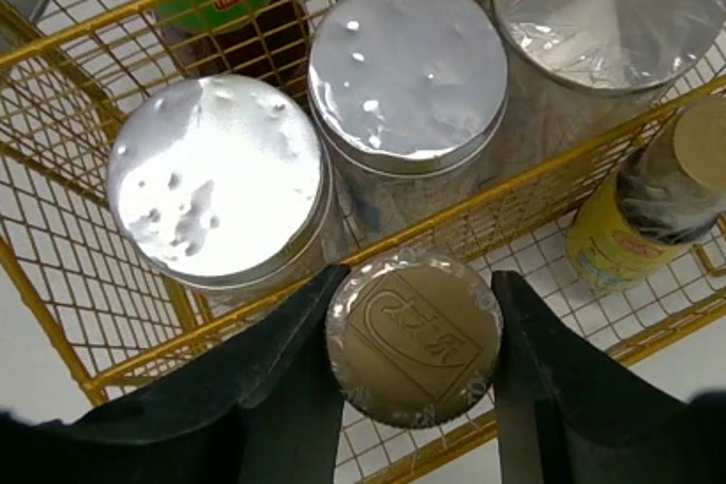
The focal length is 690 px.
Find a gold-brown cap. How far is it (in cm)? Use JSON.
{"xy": [412, 340], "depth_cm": 11.2}
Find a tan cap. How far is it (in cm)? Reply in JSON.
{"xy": [721, 143], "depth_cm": 18.9}
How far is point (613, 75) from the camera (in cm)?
19.2
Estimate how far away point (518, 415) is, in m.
0.087
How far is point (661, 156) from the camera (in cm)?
19.9
